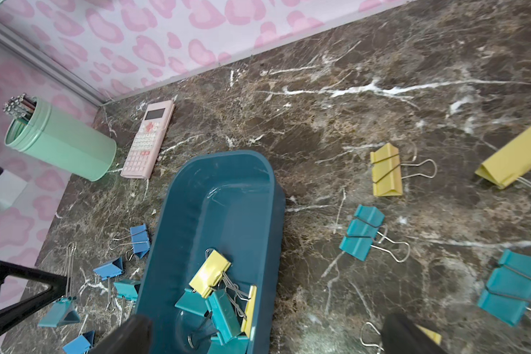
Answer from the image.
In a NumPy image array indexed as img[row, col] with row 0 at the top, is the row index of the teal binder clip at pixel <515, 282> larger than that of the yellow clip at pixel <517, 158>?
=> yes
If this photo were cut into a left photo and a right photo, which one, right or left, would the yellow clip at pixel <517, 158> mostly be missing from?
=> left
